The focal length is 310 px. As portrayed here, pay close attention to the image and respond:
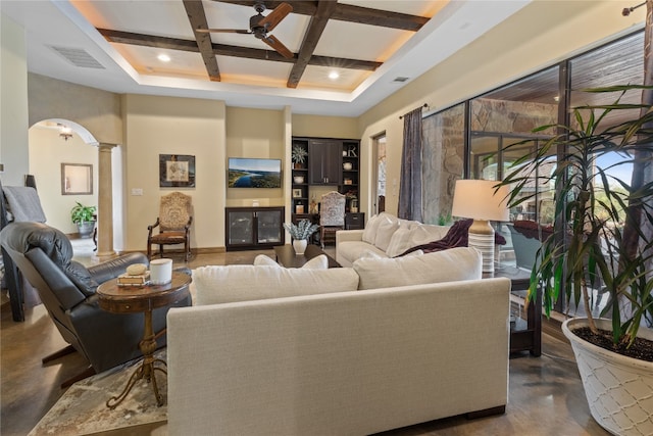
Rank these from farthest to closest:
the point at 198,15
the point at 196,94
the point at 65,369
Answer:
the point at 196,94 > the point at 198,15 > the point at 65,369

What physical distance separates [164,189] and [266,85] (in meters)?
2.72

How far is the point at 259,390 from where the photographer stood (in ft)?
4.23

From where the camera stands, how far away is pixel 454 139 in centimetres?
420

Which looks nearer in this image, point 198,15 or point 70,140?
point 198,15

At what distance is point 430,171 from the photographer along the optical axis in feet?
15.7

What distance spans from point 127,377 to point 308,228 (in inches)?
96.3

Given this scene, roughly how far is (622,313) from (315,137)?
19.3ft

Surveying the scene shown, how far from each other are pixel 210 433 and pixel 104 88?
6.03m

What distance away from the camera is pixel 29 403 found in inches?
69.4

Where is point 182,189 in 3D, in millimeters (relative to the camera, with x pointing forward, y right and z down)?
(5918, -2747, -544)

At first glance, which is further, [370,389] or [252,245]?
[252,245]

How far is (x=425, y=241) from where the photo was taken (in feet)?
11.2

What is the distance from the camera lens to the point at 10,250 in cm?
184

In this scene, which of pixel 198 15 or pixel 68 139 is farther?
pixel 68 139

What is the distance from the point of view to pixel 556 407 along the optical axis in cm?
174

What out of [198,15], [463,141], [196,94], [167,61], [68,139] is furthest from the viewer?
[68,139]

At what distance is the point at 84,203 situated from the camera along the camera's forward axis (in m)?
7.80

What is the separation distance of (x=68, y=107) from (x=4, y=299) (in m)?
3.30

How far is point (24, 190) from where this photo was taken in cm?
316

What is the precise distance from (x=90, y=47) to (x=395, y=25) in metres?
3.64

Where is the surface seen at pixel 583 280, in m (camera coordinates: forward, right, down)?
(1.64, 1.36, 0.33)

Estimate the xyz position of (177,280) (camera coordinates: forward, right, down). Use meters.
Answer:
(1.89, -0.91, 0.38)
